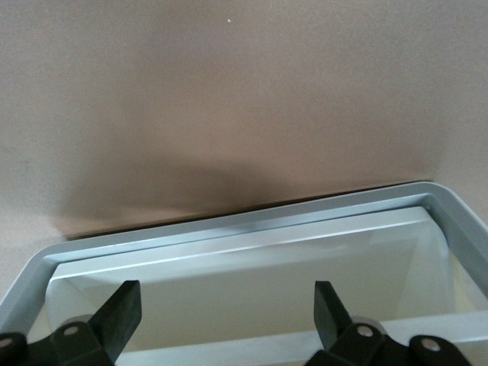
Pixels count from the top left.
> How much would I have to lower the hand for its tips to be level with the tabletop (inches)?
2.3
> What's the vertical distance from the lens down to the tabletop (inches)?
5.6
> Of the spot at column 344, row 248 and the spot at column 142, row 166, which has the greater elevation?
spot at column 344, row 248
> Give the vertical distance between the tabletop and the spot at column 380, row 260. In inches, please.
1.0
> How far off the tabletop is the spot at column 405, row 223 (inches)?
1.0
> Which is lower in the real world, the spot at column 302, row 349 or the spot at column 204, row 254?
spot at column 204, row 254
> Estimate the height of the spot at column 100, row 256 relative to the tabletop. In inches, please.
0.7
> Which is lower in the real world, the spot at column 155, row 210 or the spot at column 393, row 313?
spot at column 155, row 210
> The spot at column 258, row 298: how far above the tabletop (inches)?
1.0
